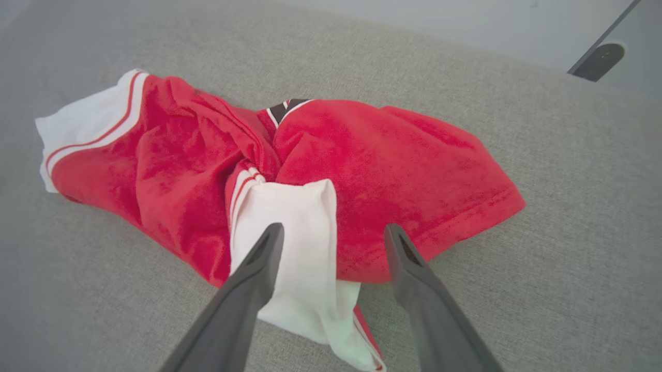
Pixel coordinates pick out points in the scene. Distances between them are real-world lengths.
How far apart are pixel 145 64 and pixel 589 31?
562 millimetres

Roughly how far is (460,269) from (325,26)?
0.27 m

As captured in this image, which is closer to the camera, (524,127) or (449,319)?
(449,319)

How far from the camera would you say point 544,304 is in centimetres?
16.4

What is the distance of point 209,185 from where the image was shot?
153 millimetres

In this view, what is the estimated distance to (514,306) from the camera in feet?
0.54

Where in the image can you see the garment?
(362, 160)

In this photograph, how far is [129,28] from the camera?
305mm

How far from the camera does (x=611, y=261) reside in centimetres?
17.1

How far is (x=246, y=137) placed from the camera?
6.17 inches

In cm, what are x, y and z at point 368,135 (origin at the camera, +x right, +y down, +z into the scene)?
(2.4, -3.1, 15.6)

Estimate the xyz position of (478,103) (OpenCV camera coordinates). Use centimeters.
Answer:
(13.4, -7.3, 22.5)

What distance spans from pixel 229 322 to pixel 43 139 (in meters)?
0.29

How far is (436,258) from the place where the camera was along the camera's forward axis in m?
0.18

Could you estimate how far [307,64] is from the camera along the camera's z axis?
0.832 ft

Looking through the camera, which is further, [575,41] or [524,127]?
[575,41]

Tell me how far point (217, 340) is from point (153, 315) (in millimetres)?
170

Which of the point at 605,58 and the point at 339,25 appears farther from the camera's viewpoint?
the point at 605,58
